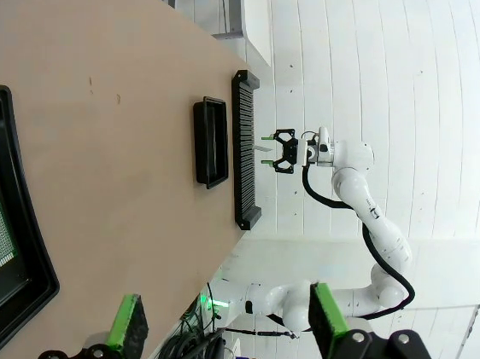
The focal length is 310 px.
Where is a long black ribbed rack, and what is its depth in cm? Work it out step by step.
Position in the image: (245, 81)
Edges: (245, 70), (247, 229)
Size in the image = √((247 - 245)² + (229 - 70)²) = 159 px
Actual size ≈ 47.2 cm
Distance = focal length · actual size / size in the image = 310 · 47.2 / 159 = 92.0 cm
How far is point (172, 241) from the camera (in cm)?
53.3
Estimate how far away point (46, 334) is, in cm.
25.2
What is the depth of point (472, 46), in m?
1.508
